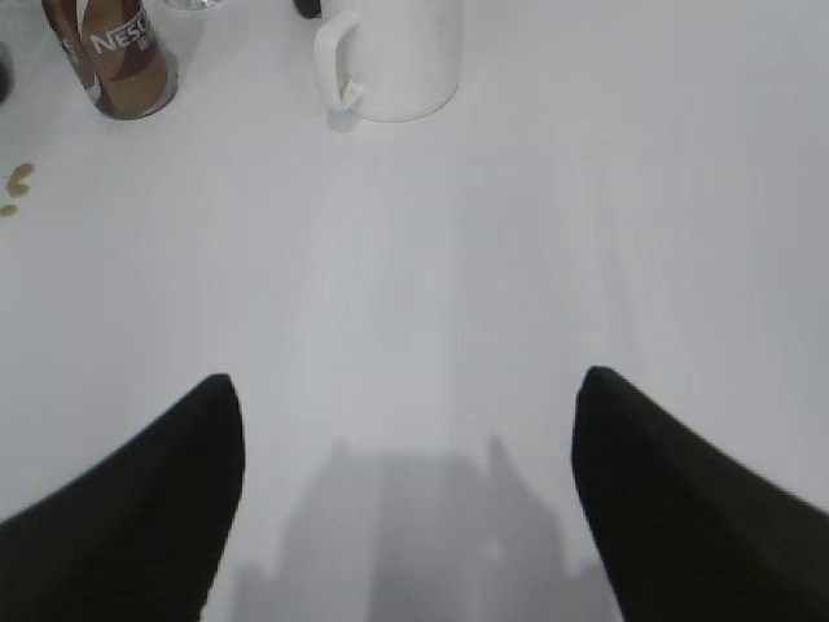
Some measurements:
The distance separating the bottle seen at (108, 39) from the fingertips is 14.7 inches.
To center the cup seen at (386, 55) on the tool axis, the gripper moves 0.3 inches left and 1.6 inches up.
In the gripper's forward direction, the gap from the tips to the cup seen at (386, 55) measures 12.0 inches.
